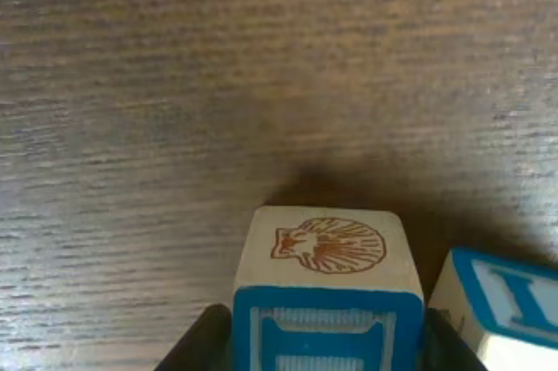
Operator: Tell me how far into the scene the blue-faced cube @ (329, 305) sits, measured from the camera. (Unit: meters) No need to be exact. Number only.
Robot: 0.08
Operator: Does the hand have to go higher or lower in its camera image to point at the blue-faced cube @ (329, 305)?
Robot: up
